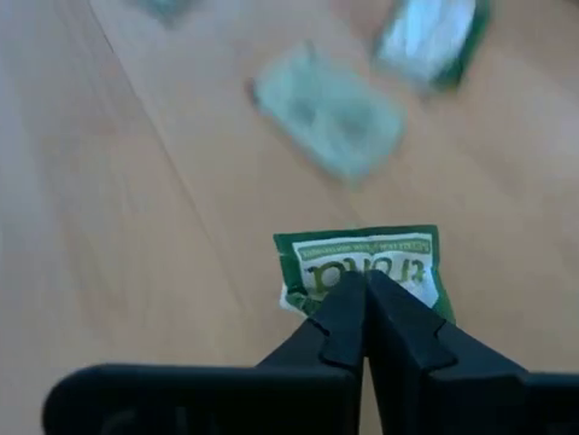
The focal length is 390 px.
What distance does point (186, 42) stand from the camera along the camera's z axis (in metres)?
0.19

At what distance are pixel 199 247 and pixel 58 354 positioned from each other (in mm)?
57

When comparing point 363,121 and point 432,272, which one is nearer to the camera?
point 432,272

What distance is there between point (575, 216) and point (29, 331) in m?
0.19

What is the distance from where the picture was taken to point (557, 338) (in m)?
0.11

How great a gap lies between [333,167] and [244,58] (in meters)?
0.07

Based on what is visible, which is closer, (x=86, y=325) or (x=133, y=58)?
(x=86, y=325)

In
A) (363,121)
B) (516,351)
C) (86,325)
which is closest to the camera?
(516,351)

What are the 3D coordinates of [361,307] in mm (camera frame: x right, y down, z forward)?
(15, 19, 80)

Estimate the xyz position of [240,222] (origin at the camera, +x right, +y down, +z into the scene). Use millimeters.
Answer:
(-17, 2, 143)

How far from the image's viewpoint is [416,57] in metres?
0.16

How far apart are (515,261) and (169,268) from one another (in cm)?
11.8

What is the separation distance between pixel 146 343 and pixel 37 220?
0.227 feet

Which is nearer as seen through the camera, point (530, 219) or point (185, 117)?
point (530, 219)

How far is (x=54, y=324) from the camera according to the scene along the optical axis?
0.14 meters

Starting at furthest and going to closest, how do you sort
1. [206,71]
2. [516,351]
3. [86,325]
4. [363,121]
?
[206,71]
[363,121]
[86,325]
[516,351]

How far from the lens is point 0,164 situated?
16.9 cm

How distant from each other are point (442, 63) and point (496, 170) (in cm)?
5.3

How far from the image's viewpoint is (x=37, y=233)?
153mm

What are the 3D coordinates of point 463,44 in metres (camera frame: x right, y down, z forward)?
(0.074, -0.074, 0.161)

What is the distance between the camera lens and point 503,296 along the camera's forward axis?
4.70 inches

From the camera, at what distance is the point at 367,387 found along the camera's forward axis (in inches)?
4.49

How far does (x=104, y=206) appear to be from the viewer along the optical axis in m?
0.15
